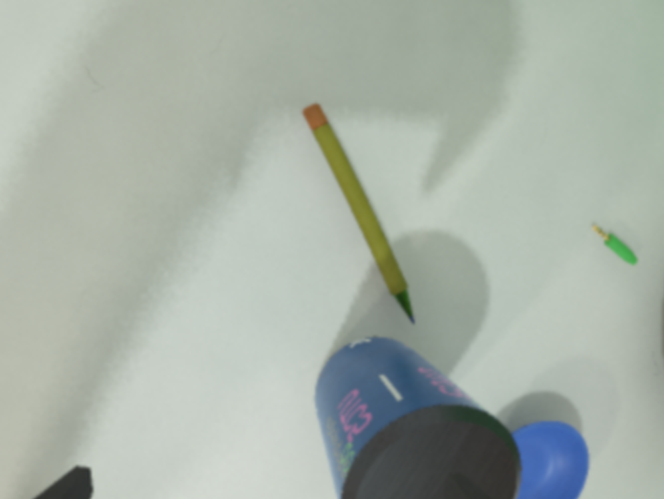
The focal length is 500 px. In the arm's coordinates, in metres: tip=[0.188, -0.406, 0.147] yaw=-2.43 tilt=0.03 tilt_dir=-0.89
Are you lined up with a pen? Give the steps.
Pen: pixel (359, 206)
Going straight down, the gripper lands at: (271, 342)
Error right in the picture: about 0.043 m
Error up in the picture: about 0.073 m
Picture right, in the arm's axes = (cos(yaw), sin(yaw)) = (cos(-2.43), sin(-2.43)) = (-0.757, -0.653)
Picture up, in the arm's axes = (-sin(yaw), cos(yaw)) = (0.653, -0.757)
Move = error right * picture right + error up * picture up = 0.043 * (-0.757, -0.653) + 0.073 * (0.653, -0.757) = (0.015, -0.083) m
Target = tip + move = (0.188, -0.406) + (0.015, -0.083) = (0.203, -0.489) m
Distance to move = sqrt(0.015^2 + (-0.083)^2) = 0.084 m
Lined up (within 0.02 m)? 0.084 >= 0.02, so no
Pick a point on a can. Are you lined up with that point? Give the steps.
Can: pixel (407, 452)
Going straight down, the gripper lands at: (271, 342)
Error right in the picture: about 0.043 m
Error up in the picture: about -0.010 m
Picture right, in the arm's axes = (cos(yaw), sin(yaw)) = (cos(-2.43), sin(-2.43)) = (-0.757, -0.653)
Picture up, in the arm's axes = (-sin(yaw), cos(yaw)) = (0.653, -0.757)
Move = error right * picture right + error up * picture up = 0.043 * (-0.757, -0.653) + (-0.010) * (0.653, -0.757) = (-0.039, -0.021) m
Target = tip + move = (0.188, -0.406) + (-0.039, -0.021) = (0.149, -0.427) m
Distance to move = sqrt((-0.039)^2 + (-0.021)^2) = 0.044 m
Lined up (within 0.02 m)? 0.044 >= 0.02, so no
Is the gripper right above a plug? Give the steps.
Plug: pixel (617, 246)
Going straight down, the gripper lands at: (271, 342)
Error right in the picture: about 0.210 m
Error up in the picture: about 0.060 m
Picture right, in the arm's axes = (cos(yaw), sin(yaw)) = (cos(-2.43), sin(-2.43)) = (-0.757, -0.653)
Picture up, in the arm's axes = (-sin(yaw), cos(yaw)) = (0.653, -0.757)
Move = error right * picture right + error up * picture up = 0.210 * (-0.757, -0.653) + 0.060 * (0.653, -0.757) = (-0.120, -0.183) m
Target = tip + move = (0.188, -0.406) + (-0.120, -0.183) = (0.068, -0.589) m
Distance to move = sqrt((-0.120)^2 + (-0.183)^2) = 0.219 m
Lined up (within 0.02 m)? 0.219 >= 0.02, so no
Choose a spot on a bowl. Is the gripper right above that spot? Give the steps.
Bowl: pixel (549, 474)
Going straight down, the gripper lands at: (271, 342)
Error right in the picture: about 0.181 m
Error up in the picture: about -0.086 m
Picture right, in the arm's axes = (cos(yaw), sin(yaw)) = (cos(-2.43), sin(-2.43)) = (-0.757, -0.653)
Picture up, in the arm's axes = (-sin(yaw), cos(yaw)) = (0.653, -0.757)
Move = error right * picture right + error up * picture up = 0.181 * (-0.757, -0.653) + (-0.086) * (0.653, -0.757) = (-0.193, -0.053) m
Target = tip + move = (0.188, -0.406) + (-0.193, -0.053) = (-0.005, -0.459) m
Distance to move = sqrt((-0.193)^2 + (-0.053)^2) = 0.200 m
Lined up (within 0.02 m)? 0.200 >= 0.02, so no
